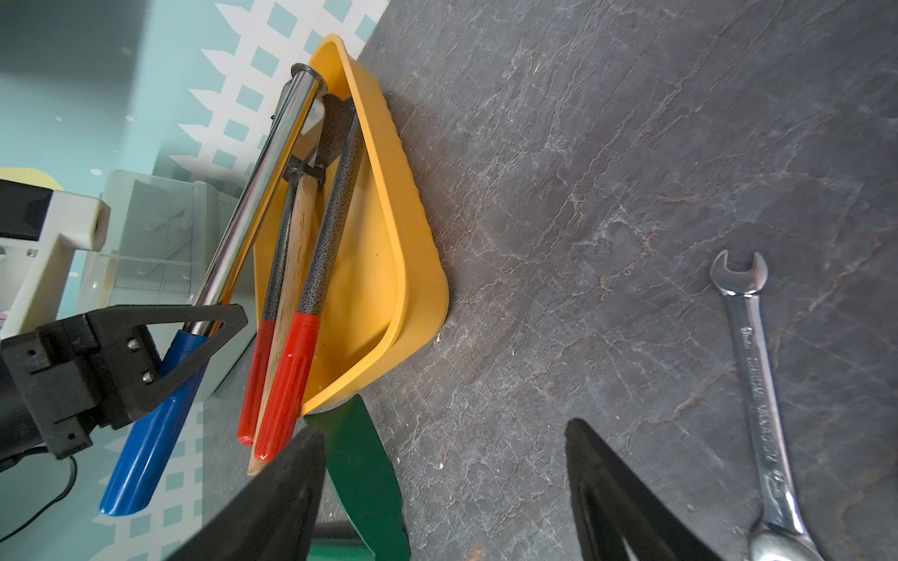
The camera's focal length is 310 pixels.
Query: Current distance from fingertips to the blue grip at pixel (146, 438)? Answer in a sentence.
Result: The Euclidean distance from the gripper fingertips to the blue grip at pixel (146, 438) is 0.233 metres.
Query: Give the end-effector-frame move to the flat green blade at pixel (359, 462), all three parts. Answer in a sentence.
Result: To bring the fingertips to the flat green blade at pixel (359, 462), the gripper must move 0.073 metres left, 0.176 metres down and 0.115 metres forward.
Query: How much further along its pointing direction must the tool tip go to reach the level of the wrench at pixel (749, 348)? Answer in a sentence.
Result: Along the gripper's pointing direction, the wrench at pixel (749, 348) lies ahead of the fingertips by 0.055 metres.
Query: Left or right of the claw is the wrench at pixel (749, 348)? Answer in a sentence.
Result: The lateral correction needed for the wrench at pixel (749, 348) is to the right.
